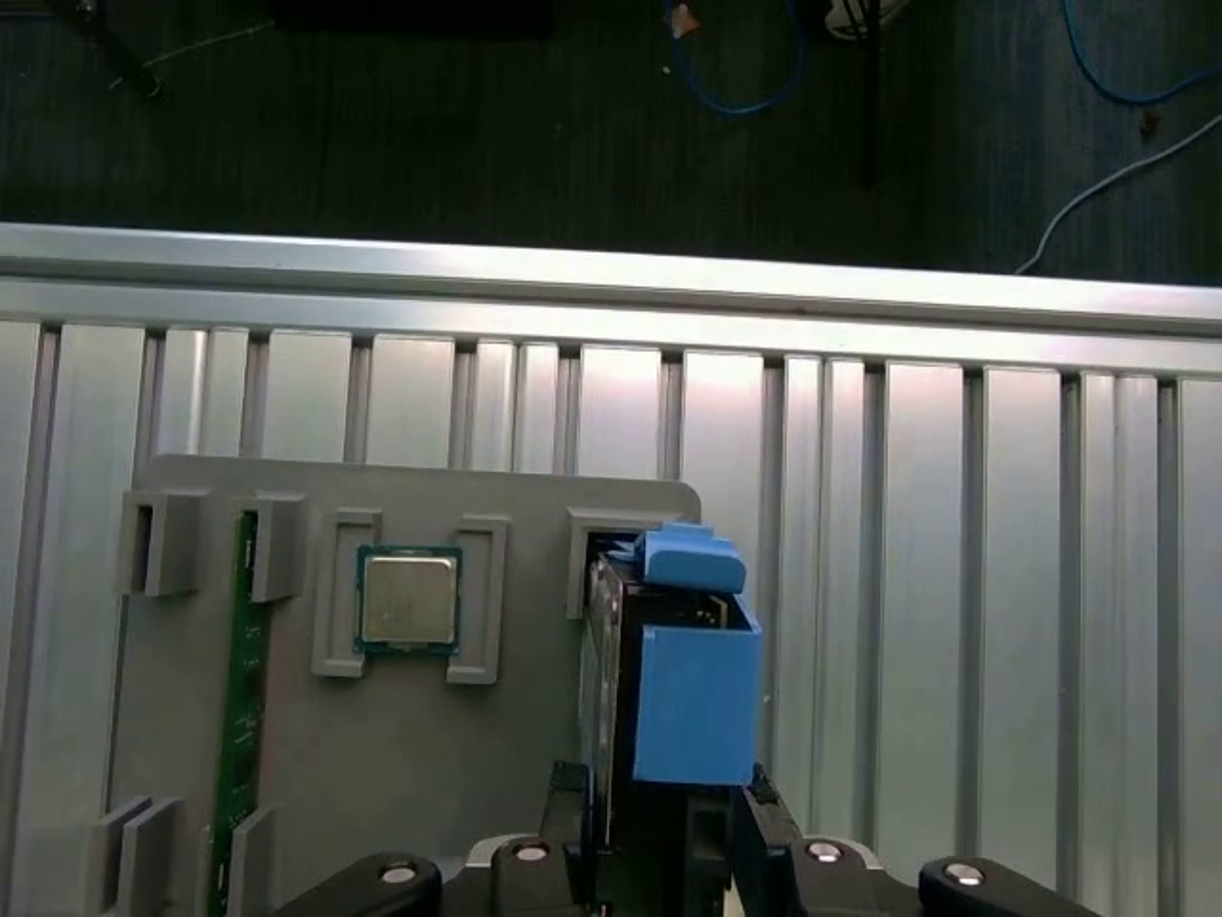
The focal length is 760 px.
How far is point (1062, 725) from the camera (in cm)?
28.6
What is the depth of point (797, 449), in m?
0.288
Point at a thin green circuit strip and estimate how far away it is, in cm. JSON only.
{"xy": [252, 629], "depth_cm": 25.4}
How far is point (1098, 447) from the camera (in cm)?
29.3
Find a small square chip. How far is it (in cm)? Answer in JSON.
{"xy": [405, 583], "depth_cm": 25.9}
